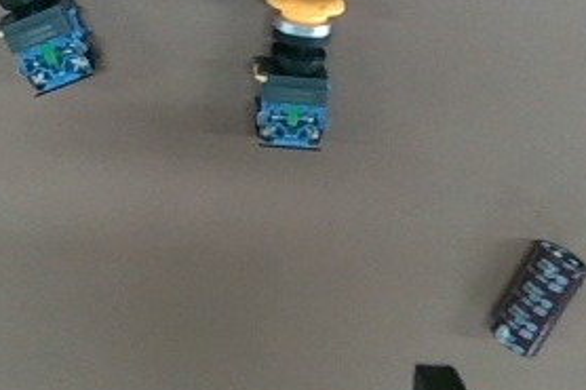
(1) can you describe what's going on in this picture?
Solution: a few electrical parts are spread out on a plain grey-brown surface. two blue and black switch-like parts are near the top, one with a yellow-orange end, and a dark cylinder with light printing is at the lower right. a bit of something black pokes in at the bottom edge.
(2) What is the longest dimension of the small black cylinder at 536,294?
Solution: about 6.6 centimetres
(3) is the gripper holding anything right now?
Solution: no, it doesn't look like it's holding or touching anything.
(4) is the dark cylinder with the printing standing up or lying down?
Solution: it's lying on its side.
